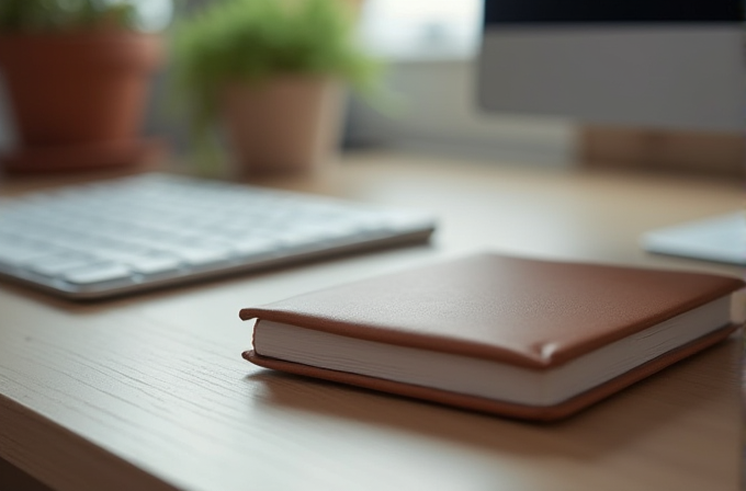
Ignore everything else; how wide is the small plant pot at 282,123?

0.092m

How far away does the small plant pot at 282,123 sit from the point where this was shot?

1.137m

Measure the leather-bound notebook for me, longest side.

0.179m

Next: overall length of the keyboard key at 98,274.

0.031m

